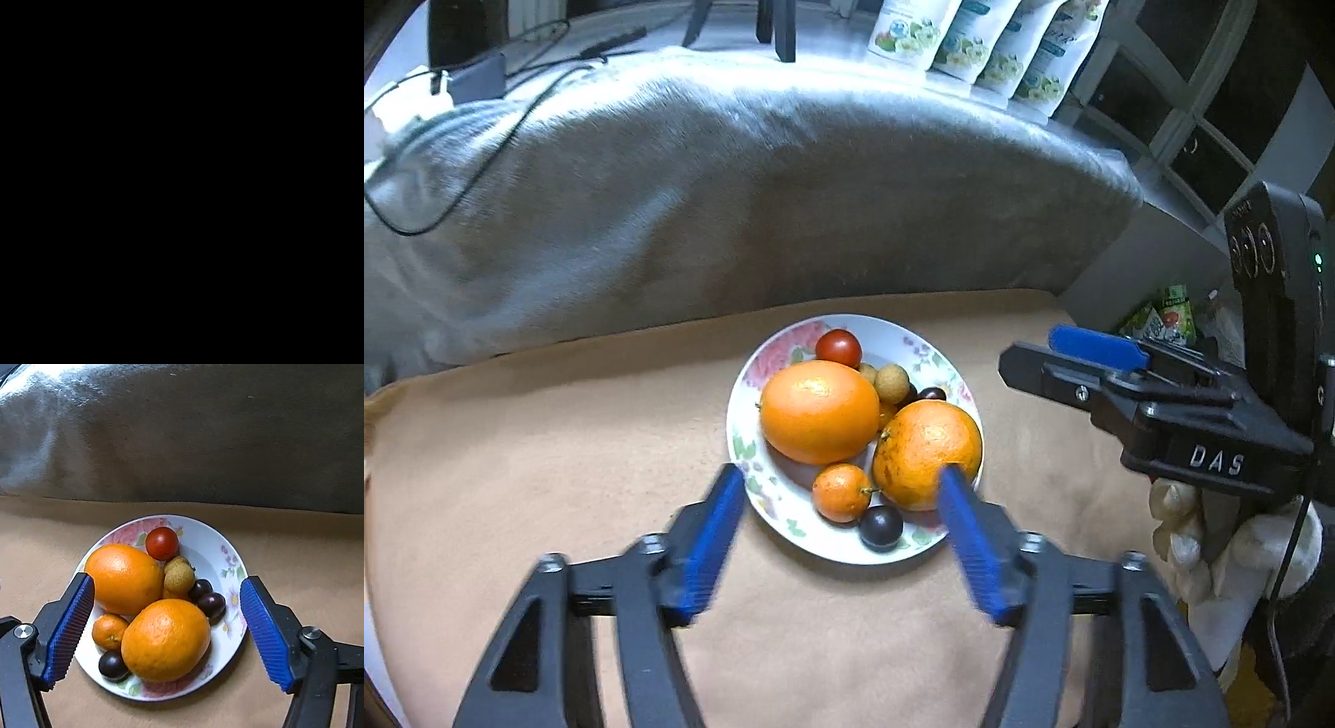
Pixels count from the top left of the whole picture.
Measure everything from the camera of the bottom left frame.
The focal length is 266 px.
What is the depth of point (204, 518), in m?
0.279
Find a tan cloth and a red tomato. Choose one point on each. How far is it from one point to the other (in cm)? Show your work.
Tan cloth: pixel (335, 562), depth ≈ 21.4 cm
Red tomato: pixel (161, 543), depth ≈ 24.4 cm
Gap in the image plane ≈ 16.7 cm
Depth gap = 24.4 − 21.4 = 3.0 cm
Straight-line distance = √(gap in the image plane² + depth gap²) = √(16.7² + 3.0²) = 17.0 cm
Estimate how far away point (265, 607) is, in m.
0.086
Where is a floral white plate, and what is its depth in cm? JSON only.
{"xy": [219, 539], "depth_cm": 24.1}
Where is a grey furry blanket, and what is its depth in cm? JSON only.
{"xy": [249, 411], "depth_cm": 17.6}
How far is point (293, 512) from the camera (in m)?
0.249
